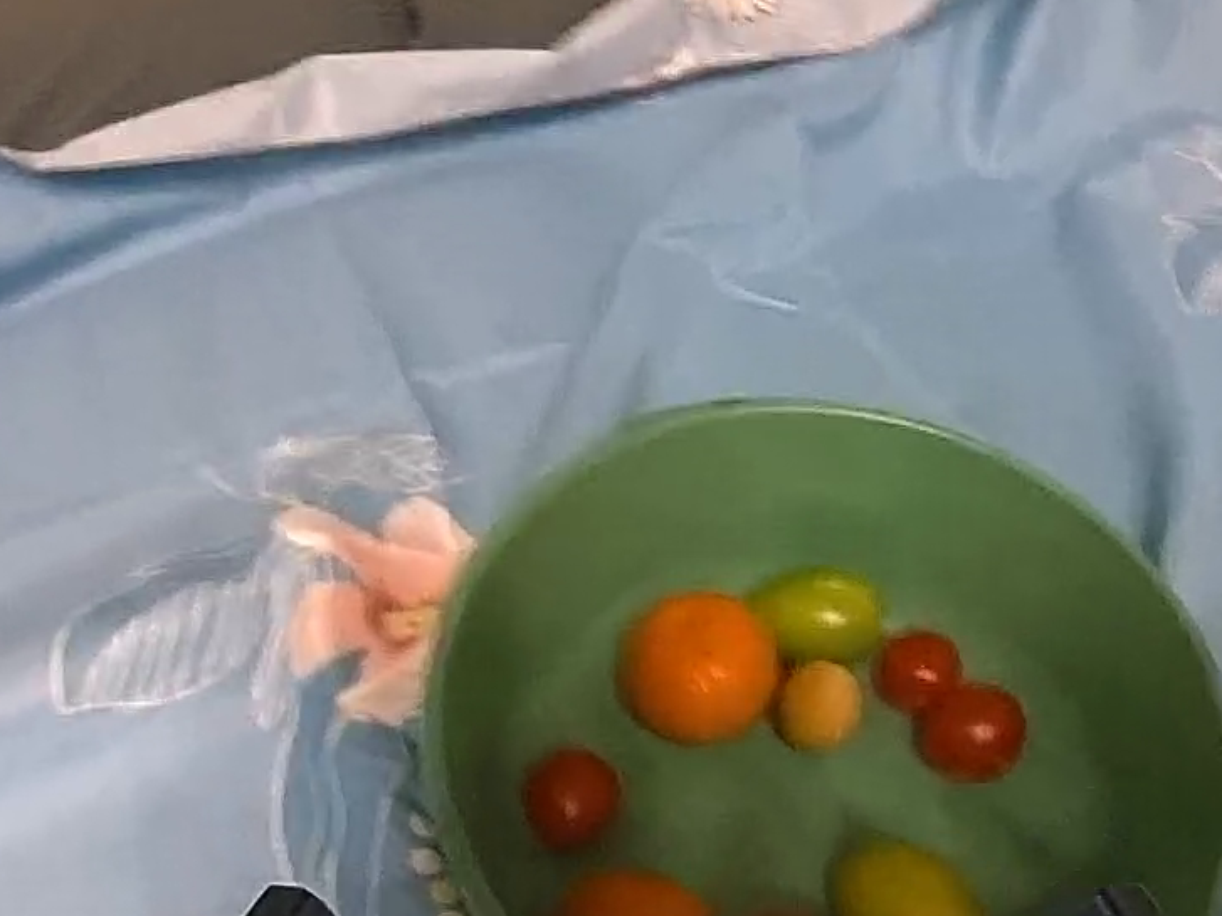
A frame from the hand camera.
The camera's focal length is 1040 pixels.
A gripper sweeps horizontally across the image from the right edge to the left edge. Which does it pass first, the red tomato at 974,733 or the larger orange at 695,671?
=> The red tomato
If sunlight bounced off a mirror at the green fruit at 908,915 and landed on the larger orange at 695,671, which way in the frame would the reflected light travel, left or right?
=> Left
Sweeping upward from the bottom border of the picture, would the larger orange at 695,671 be reached before the green fruit at 908,915?
=> No
